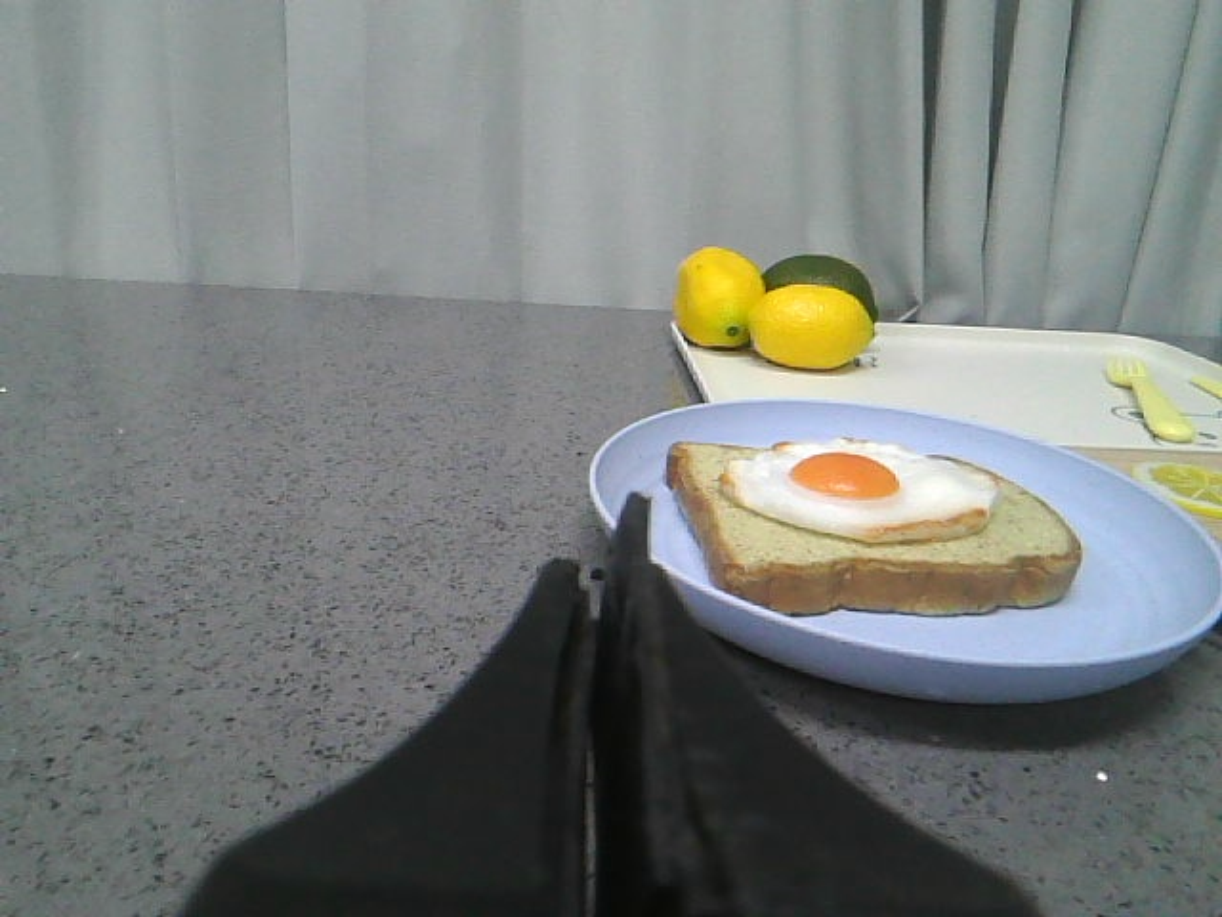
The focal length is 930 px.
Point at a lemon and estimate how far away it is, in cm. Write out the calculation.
Position in the image: (718, 287)
Edges: (712, 347), (725, 248)
Apparent size = √((725 - 712)² + (347 - 248)²) = 100 px
Actual size ≈ 7.1 cm
Distance from the camera = focal length × actual size / apparent size = 930 × 7.1 / 100 = 66.0 cm
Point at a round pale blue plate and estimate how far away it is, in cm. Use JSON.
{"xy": [1142, 600], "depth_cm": 33.6}
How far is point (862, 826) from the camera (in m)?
0.065
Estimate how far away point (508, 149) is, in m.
0.737
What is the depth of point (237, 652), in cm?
28.6
